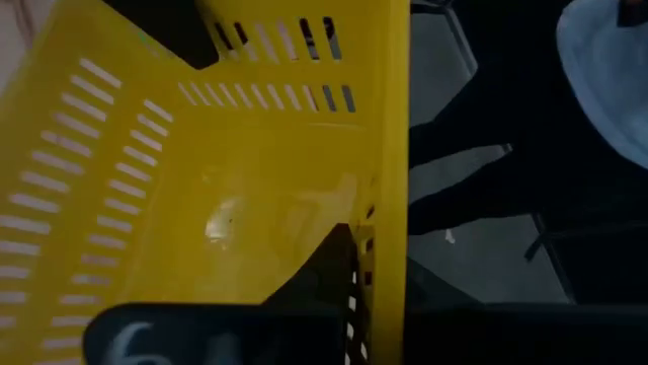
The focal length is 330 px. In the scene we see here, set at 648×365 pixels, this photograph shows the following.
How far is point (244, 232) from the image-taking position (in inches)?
6.91

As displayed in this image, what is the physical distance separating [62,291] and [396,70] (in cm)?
17.2

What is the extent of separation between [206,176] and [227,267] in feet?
0.177

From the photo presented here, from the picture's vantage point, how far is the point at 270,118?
191mm

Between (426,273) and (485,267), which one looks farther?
(485,267)

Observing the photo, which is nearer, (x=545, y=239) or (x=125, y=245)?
(x=125, y=245)

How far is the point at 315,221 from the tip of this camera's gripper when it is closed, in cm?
6.4

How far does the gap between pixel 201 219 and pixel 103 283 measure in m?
0.057

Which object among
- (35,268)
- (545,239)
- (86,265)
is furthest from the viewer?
(545,239)

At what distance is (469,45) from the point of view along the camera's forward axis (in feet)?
6.769

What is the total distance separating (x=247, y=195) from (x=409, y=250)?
144.8cm

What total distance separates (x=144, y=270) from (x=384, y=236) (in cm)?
16.1

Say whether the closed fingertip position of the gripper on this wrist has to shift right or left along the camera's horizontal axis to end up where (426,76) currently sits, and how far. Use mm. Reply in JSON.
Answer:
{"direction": "right", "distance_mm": 584}

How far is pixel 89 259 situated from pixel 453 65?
2277mm

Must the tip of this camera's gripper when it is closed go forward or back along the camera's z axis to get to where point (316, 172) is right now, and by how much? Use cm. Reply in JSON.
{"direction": "forward", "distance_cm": 7.1}

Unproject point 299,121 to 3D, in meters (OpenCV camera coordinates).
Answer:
(-0.016, -0.037, 0.191)

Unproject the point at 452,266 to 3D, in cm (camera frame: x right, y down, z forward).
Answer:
(62.9, 40.1, 163.4)

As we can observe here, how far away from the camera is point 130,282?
0.575ft

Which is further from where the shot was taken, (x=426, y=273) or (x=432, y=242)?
(x=432, y=242)

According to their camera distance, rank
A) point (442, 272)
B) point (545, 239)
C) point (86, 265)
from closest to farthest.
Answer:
point (86, 265) → point (442, 272) → point (545, 239)

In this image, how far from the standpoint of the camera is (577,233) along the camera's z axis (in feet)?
6.352

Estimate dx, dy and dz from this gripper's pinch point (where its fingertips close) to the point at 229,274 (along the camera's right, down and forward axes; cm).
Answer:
(-6.0, 2.7, 5.9)

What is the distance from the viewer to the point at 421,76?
1911mm

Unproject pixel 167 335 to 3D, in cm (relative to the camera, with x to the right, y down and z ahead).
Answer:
(-1.6, 1.6, 3.4)

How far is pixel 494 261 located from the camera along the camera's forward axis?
1.790 metres

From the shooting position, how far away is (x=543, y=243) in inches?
80.58

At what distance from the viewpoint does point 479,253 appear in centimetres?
174.5
